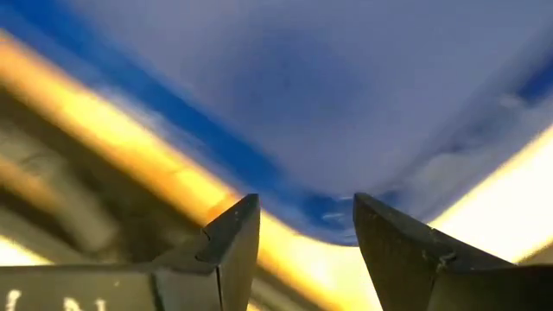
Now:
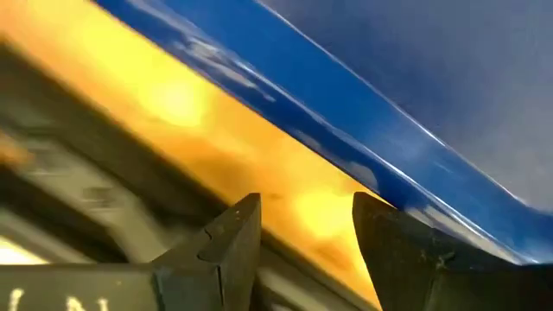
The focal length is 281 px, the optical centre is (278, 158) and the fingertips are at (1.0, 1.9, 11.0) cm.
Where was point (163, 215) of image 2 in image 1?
[98, 189]
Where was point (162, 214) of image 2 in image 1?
[98, 188]
